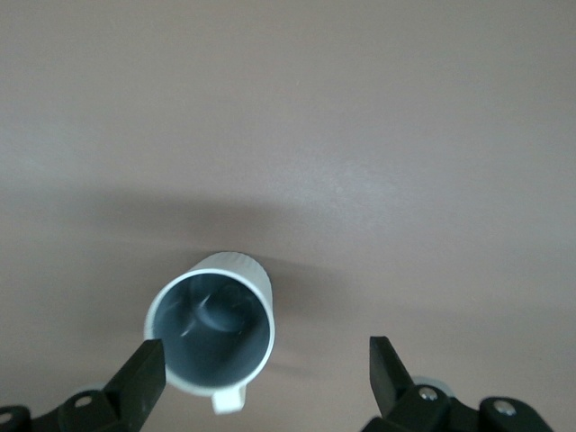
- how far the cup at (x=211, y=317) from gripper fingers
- I estimate 13.8 cm.
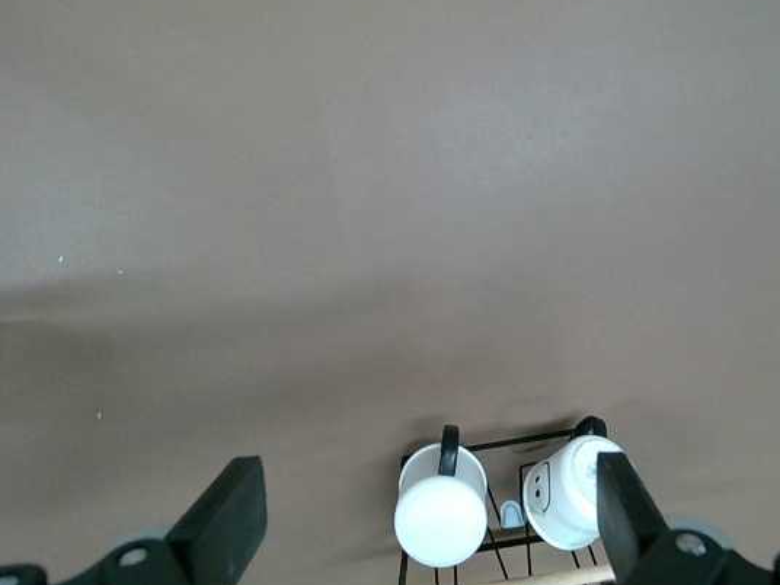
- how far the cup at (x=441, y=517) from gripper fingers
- I estimate 39.1 cm.
